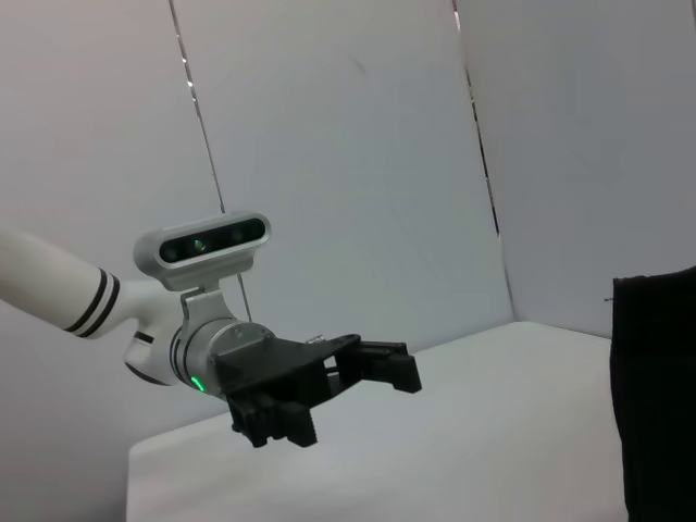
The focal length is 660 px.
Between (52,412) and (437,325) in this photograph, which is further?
(437,325)

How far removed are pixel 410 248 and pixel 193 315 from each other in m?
0.504

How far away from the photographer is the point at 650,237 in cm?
74.9

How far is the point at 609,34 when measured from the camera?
0.725 metres

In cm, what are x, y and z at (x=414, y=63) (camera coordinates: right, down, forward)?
(8.5, -28.4, 94.3)

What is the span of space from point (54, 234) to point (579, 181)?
2.164ft

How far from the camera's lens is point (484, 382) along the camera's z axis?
2.613 ft

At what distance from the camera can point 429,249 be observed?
0.979m

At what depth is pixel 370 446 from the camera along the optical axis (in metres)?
0.685

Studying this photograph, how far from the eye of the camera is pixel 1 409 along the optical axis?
2.694 feet

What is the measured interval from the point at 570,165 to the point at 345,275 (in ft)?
1.104

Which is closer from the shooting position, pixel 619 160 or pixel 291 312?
pixel 619 160

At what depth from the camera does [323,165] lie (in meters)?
0.921

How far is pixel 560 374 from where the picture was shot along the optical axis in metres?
0.771

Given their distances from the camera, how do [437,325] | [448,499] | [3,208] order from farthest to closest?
[437,325] → [3,208] → [448,499]

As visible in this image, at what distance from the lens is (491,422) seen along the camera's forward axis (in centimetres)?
67.7

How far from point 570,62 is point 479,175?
23.9 cm

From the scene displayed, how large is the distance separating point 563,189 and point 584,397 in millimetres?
287

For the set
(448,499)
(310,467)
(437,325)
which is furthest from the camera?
(437,325)

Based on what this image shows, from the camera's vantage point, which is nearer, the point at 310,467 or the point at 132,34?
the point at 310,467

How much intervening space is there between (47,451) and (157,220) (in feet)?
1.061

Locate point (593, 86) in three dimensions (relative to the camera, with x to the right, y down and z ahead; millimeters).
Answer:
(274, -203, 766)

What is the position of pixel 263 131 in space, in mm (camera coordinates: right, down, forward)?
(-124, -178, 894)
